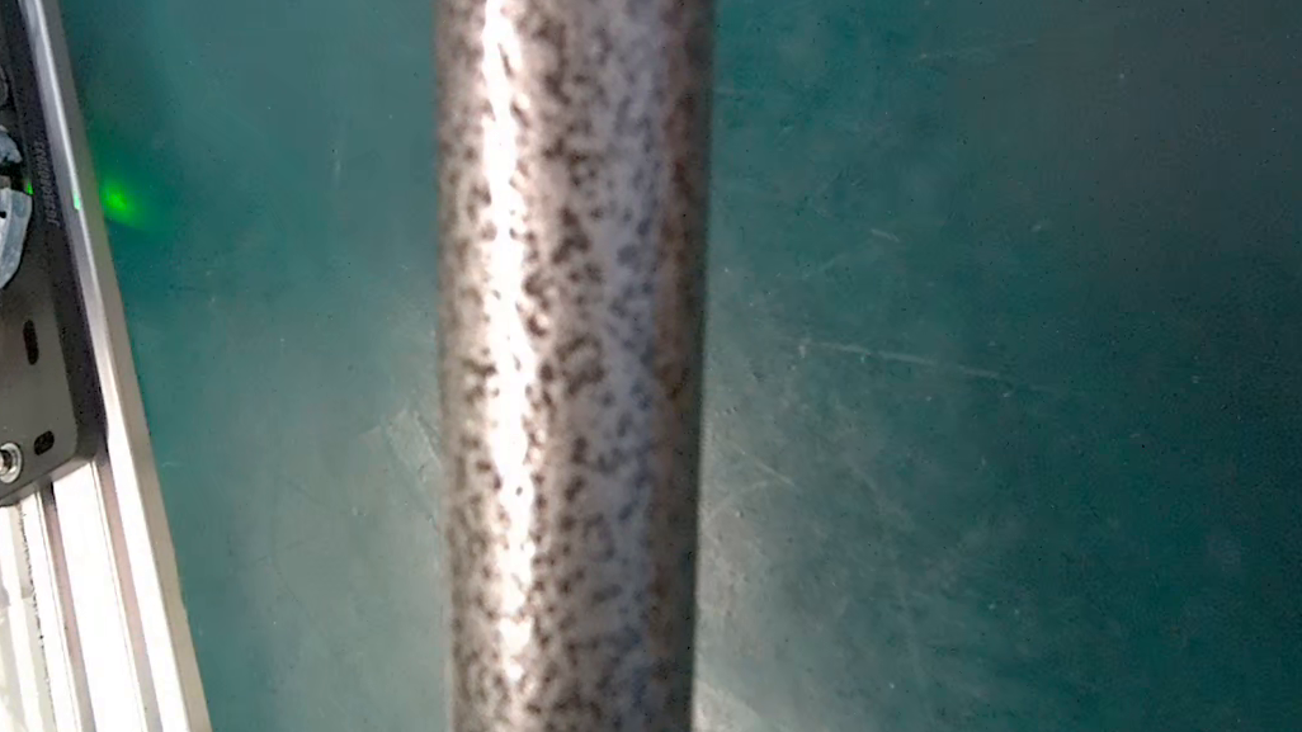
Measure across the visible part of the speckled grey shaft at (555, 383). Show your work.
Actual size ≈ 2.1 cm
Edges: (443, 383), (699, 383)
Size in the image = 699 - 443 = 256 px
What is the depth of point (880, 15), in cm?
20.6
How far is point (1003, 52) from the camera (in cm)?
19.4
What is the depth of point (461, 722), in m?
0.075
